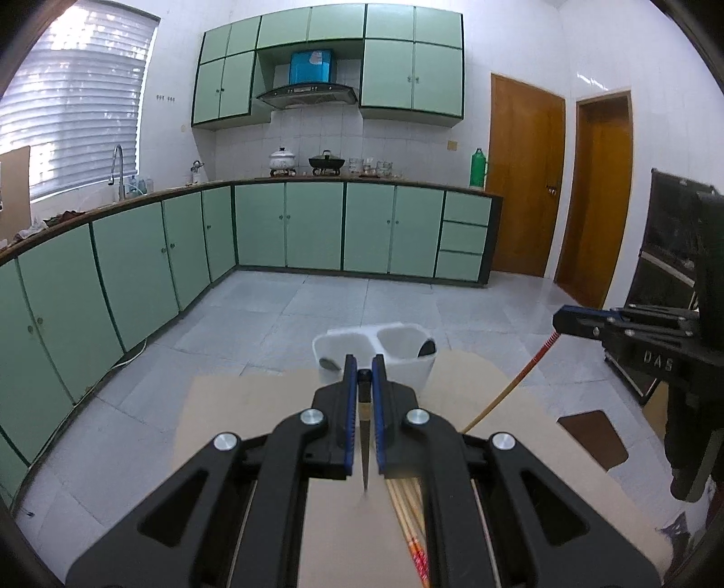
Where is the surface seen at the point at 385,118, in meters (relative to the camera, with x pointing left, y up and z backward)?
(-0.192, 1.575, -2.086)

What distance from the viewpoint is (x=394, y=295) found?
78.10 inches

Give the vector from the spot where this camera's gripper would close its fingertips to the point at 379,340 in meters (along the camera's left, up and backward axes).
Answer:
(-0.021, -0.022, -0.228)

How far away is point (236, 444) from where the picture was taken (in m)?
0.064

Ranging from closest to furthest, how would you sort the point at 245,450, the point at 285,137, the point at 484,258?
1. the point at 245,450
2. the point at 484,258
3. the point at 285,137

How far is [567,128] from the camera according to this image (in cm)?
190.9

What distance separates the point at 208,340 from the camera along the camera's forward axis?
1336 millimetres

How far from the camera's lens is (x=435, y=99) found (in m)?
1.669

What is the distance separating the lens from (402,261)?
2.156 m

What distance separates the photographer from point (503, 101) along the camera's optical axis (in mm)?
1941

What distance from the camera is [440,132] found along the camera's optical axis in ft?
7.127

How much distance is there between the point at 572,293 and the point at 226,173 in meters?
3.747

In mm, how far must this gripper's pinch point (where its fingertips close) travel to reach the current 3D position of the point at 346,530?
233

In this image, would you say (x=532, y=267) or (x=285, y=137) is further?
(x=532, y=267)

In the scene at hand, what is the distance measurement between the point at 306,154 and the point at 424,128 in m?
1.125

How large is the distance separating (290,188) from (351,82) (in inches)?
49.04

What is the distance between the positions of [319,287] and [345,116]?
5.270 feet

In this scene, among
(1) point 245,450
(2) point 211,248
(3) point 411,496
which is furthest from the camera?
(2) point 211,248

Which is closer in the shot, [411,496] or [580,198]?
[411,496]

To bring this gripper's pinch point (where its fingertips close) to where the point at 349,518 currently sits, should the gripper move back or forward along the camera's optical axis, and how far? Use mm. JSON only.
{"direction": "forward", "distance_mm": 103}

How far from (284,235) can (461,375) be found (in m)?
1.971

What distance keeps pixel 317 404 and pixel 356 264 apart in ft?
7.012

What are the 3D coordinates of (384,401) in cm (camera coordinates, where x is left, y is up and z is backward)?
(-0.7, -3.4, -8.6)

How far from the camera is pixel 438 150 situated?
2252mm

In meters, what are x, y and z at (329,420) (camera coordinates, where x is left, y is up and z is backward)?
(0.011, -0.038, -0.080)

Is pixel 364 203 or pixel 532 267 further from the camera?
pixel 532 267

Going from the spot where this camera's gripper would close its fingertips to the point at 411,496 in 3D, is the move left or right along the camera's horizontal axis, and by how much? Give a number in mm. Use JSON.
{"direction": "right", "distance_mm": 54}
